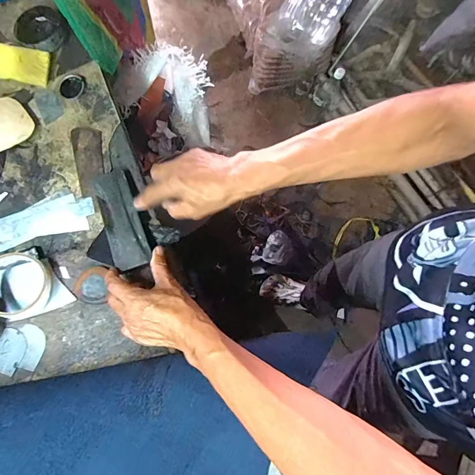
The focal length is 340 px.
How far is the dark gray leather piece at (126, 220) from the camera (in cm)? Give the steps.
Endpoints: (110, 171), (134, 268)
Physical size ≈ 14.2 cm
Apparent size = √((134 - 110)² + (268 - 171)²) = 100 px
Depth = focal length × physical size / apparent size = 340 × 14.2 / 100 = 48.3 cm
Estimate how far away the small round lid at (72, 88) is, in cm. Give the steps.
Endpoints: (59, 86), (86, 86)
Physical size ≈ 4.3 cm
Apparent size = 86 - 59 = 27 px
Depth = focal length × physical size / apparent size = 340 × 4.3 / 27 = 54.1 cm
